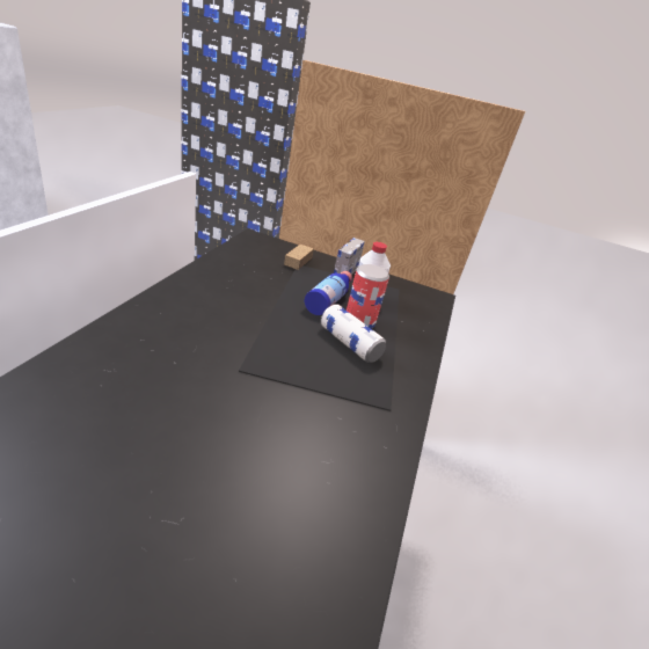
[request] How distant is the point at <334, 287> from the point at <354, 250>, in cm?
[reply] 16cm
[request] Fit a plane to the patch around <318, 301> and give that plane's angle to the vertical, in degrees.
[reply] 1°
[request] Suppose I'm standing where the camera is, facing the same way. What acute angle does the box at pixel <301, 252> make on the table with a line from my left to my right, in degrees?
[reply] 68°
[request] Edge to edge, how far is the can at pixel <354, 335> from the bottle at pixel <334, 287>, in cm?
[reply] 2cm
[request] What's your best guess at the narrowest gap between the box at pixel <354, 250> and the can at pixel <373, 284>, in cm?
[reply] 14cm
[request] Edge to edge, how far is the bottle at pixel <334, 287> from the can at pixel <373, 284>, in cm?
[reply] 3cm
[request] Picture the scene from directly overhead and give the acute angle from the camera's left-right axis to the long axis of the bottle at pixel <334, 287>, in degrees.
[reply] 64°
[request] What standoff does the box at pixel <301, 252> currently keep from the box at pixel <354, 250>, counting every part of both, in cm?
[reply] 8cm
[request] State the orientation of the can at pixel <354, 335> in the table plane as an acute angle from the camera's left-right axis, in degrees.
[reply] 50°
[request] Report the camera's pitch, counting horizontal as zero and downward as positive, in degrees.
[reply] 33°
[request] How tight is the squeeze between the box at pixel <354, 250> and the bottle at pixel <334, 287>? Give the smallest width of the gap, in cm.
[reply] 2cm
